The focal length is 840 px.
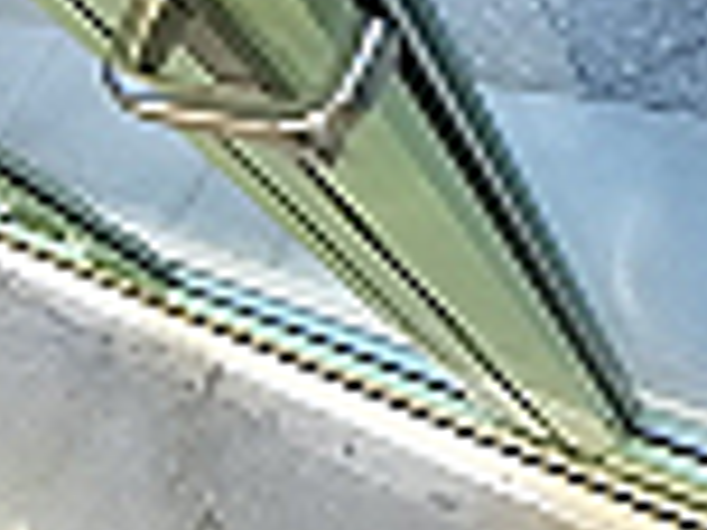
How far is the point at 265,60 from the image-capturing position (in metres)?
0.405

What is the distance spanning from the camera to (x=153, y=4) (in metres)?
0.365

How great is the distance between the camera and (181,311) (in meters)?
1.670

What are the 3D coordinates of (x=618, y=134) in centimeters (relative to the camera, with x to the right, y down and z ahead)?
(38.7, -18.9, 126.3)

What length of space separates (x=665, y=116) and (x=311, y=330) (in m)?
0.655

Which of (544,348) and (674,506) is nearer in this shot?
(544,348)

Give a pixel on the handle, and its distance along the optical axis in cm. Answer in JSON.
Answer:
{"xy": [255, 116], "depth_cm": 31.3}

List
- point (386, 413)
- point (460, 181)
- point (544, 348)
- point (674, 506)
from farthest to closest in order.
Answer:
point (386, 413) > point (674, 506) > point (544, 348) > point (460, 181)

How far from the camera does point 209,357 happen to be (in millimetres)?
1631

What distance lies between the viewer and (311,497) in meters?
1.413

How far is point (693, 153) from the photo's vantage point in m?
1.286

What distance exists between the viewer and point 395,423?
4.586 ft

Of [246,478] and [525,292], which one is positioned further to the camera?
[246,478]

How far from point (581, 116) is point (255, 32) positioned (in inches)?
37.41

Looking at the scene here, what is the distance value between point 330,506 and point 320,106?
1184 millimetres

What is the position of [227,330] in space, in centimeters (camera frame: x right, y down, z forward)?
(-24.1, 12.6, 159.8)

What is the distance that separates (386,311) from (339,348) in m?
0.606

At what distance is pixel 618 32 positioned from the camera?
3.989 feet
